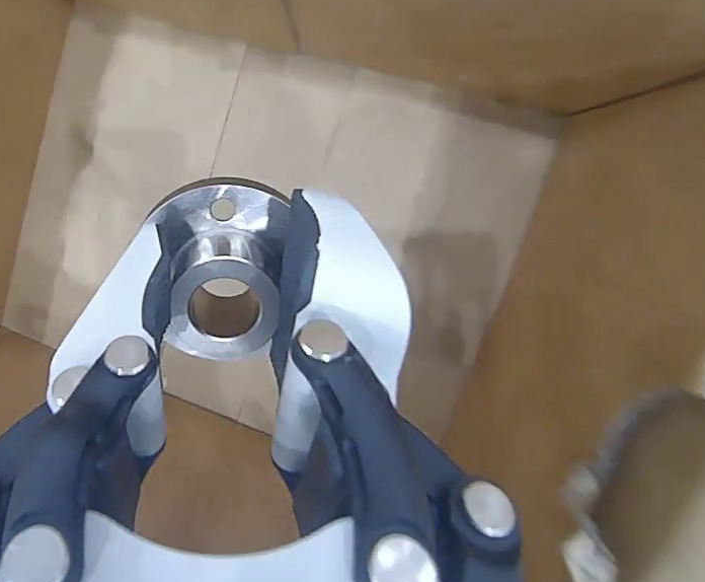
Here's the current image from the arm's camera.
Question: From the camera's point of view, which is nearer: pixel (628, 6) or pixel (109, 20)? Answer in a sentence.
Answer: For pixel (628, 6) versus pixel (109, 20), closer to the camera is pixel (628, 6).

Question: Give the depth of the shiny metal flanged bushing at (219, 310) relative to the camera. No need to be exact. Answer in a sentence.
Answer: The camera's distance to the shiny metal flanged bushing at (219, 310) comes out to 13 centimeters.

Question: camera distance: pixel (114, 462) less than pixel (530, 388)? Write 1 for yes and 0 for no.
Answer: 1

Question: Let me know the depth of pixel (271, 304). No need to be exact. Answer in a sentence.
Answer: Pixel (271, 304) has a depth from the camera of 12 centimeters.

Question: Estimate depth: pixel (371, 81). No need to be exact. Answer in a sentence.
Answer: From the viewpoint of this photo, pixel (371, 81) is 26 centimeters away.

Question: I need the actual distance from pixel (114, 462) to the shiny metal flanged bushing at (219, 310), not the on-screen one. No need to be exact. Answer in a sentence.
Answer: The Euclidean distance from pixel (114, 462) to the shiny metal flanged bushing at (219, 310) measures 6 centimeters.

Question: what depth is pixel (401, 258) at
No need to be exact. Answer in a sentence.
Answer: Pixel (401, 258) sits 28 centimeters from the camera.

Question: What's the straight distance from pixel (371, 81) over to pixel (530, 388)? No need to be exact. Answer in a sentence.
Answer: A string stretched from pixel (371, 81) to pixel (530, 388) would measure 17 centimeters.

